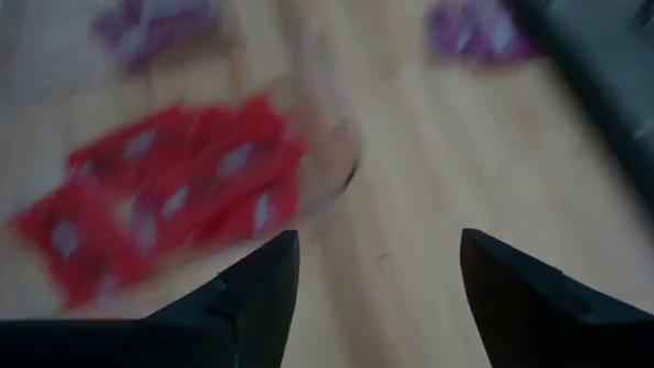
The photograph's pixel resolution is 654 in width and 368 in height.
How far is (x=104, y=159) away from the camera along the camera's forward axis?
292 millimetres

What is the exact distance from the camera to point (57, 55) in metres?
0.353

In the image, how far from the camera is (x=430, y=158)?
0.315 meters

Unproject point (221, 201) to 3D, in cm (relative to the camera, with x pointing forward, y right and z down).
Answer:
(25.8, -7.4, 1.2)

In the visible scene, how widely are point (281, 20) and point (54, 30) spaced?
226 mm

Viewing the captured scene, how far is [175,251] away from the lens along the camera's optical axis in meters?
0.254

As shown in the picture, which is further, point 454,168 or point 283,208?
point 454,168

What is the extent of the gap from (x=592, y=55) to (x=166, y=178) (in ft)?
1.390

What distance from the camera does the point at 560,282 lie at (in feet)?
0.228

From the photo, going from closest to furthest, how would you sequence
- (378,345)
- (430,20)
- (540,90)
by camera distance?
(378,345), (540,90), (430,20)

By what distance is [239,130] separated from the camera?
29.4 centimetres

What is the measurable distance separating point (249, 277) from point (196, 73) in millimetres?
320

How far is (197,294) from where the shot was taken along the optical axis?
68 millimetres

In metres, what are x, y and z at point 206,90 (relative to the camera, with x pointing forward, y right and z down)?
(0.340, -0.113, -0.088)

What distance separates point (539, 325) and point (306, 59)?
0.334 m

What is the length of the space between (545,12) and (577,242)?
0.248 m

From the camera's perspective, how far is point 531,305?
69 mm

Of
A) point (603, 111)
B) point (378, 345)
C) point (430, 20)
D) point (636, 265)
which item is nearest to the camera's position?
point (378, 345)

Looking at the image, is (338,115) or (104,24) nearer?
(338,115)

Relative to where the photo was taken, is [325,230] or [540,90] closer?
[325,230]

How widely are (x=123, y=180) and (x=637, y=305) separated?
40.7cm

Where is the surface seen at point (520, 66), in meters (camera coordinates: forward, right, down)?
(0.362, 0.199, -0.120)

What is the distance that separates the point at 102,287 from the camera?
25.0 cm
